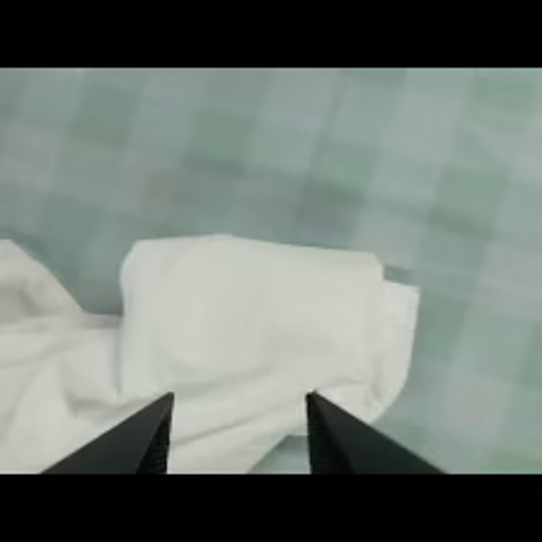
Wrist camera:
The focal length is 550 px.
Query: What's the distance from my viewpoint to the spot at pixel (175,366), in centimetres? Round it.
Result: about 31 cm
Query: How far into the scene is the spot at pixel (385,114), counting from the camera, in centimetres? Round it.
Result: about 34 cm
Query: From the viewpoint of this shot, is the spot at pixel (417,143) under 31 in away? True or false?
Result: true
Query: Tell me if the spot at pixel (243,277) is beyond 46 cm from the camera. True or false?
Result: false
